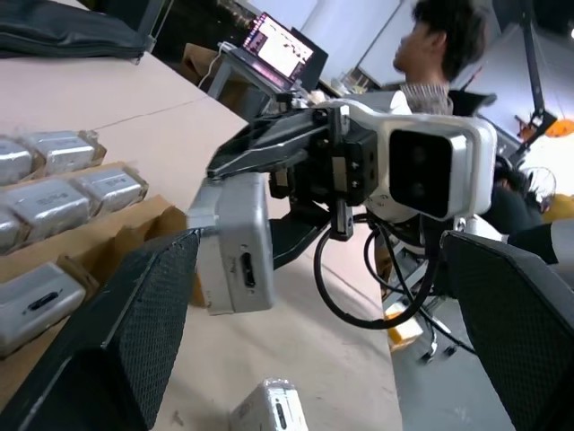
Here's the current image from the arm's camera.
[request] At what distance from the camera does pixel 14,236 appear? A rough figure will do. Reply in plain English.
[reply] In this image, the depth of pixel 14,236 is roughly 17 centimeters.
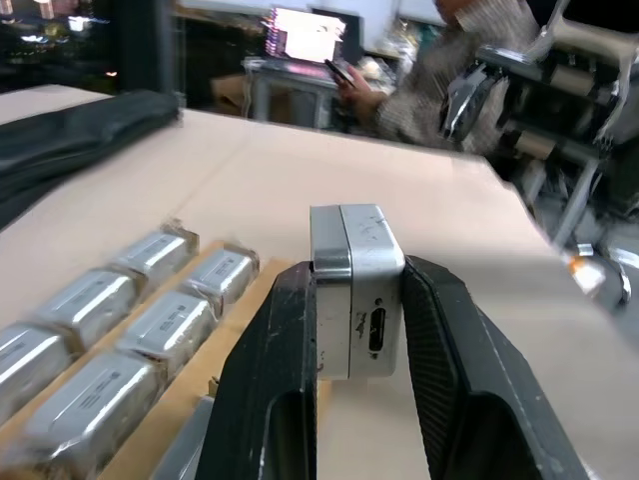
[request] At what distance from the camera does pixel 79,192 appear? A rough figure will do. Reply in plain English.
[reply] In this image, the depth of pixel 79,192 is roughly 38 centimeters.
